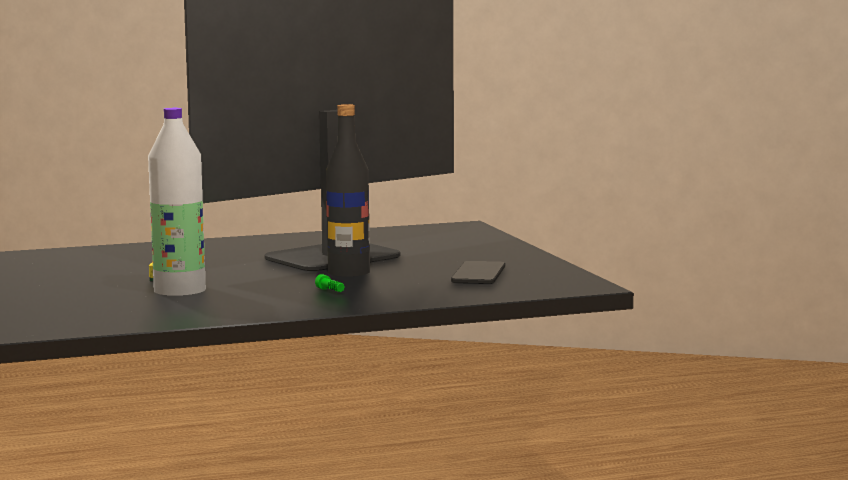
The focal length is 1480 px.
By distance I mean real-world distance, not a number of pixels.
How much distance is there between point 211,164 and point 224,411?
1851mm

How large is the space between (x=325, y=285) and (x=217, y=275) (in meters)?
0.247

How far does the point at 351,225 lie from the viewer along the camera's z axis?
2.623 m

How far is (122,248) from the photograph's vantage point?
2918 mm

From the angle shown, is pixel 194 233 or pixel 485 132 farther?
pixel 485 132

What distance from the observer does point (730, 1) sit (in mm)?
4686

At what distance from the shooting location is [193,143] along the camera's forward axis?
8.177ft

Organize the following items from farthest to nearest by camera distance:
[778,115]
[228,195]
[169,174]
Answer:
1. [778,115]
2. [228,195]
3. [169,174]

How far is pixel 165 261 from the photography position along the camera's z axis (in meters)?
2.491

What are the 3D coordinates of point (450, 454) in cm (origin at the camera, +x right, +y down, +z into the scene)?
(7.0, 57.0, 394.1)

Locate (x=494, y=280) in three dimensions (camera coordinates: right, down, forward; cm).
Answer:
(12.2, 7.0, 257.2)

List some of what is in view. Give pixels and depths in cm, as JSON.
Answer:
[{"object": "phone", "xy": [478, 272], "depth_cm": 262.3}, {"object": "monitor", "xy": [295, 90], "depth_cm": 270.0}]

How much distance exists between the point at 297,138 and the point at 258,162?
0.093 metres

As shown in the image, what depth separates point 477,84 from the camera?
4.942 meters

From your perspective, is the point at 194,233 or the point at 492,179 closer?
the point at 194,233

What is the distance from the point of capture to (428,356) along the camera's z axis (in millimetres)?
4922

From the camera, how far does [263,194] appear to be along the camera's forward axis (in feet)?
8.818

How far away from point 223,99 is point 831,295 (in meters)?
2.762
